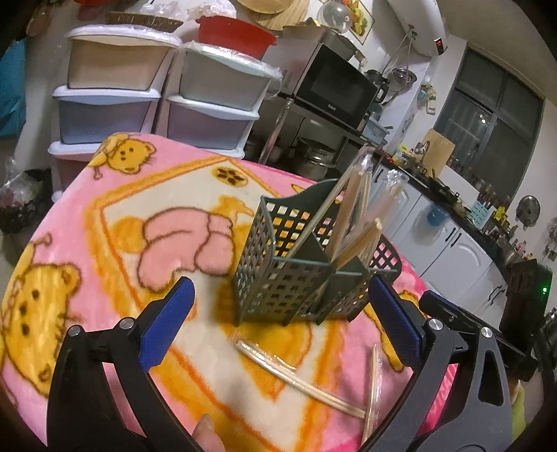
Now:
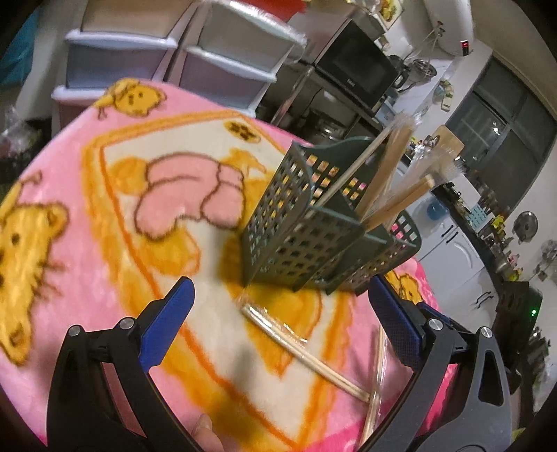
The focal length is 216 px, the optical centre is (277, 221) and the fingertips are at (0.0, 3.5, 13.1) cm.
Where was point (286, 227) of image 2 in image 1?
[260, 276]
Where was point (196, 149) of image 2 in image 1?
[187, 202]
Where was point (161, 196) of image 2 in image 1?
[158, 252]
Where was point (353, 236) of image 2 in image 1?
[324, 276]
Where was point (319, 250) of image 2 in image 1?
[296, 290]
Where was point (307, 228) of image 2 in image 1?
[279, 276]
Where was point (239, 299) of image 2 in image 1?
[232, 337]
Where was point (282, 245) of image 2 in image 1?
[262, 291]
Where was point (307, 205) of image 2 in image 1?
[271, 259]
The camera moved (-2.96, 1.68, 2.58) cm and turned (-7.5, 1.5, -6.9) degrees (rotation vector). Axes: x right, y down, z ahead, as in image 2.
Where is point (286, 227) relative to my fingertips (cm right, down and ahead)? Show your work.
Match in image 1: (260, 276)
Lens distortion: small
Without the rotation = (260, 276) rotated by (7.5, -1.5, 6.9) degrees = (250, 244)
Parallax in x = 250 - 286 = -36 px
Pixels from centre = 250 - 277 = -27 px
Depth = (focal length · move right - pixels from centre · move ahead) / parallax = (216 · (-2.96) - (-27) · 2.58) / (-36) = (-639.36 - (-69.66)) / (-36) = -569.7 / (-36) = 15.8 cm
Right of the camera = (x - centre x) · depth / focal length = (286 - 277) · 15.8 / 216 = 0.7 cm
Down from the camera = (y - centre y) · depth / focal length = (227 - 221) · 15.8 / 216 = 0.4 cm
From the fingertips = (right, down, depth) - fingertips = (0.7, 0.4, 15.8) - (0.0, 3.5, 13.1) = (0.7, -3.1, 2.7) cm
If I closed now, would that point be between the fingertips? no
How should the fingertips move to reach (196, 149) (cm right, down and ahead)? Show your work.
Match in image 1: (187, 202)
Lens distortion: too large to triangulate
Depth by eye ≈ 30.6 cm
Right of the camera ≈ -12.7 cm
Down from the camera ≈ -11.3 cm
From the fingertips = (right, down, depth) - fingertips = (-12.7, -11.3, 30.6) - (0.0, 3.5, 13.1) = (-12.7, -14.8, 17.5) cm
If I closed now, would that point be between the fingertips? no
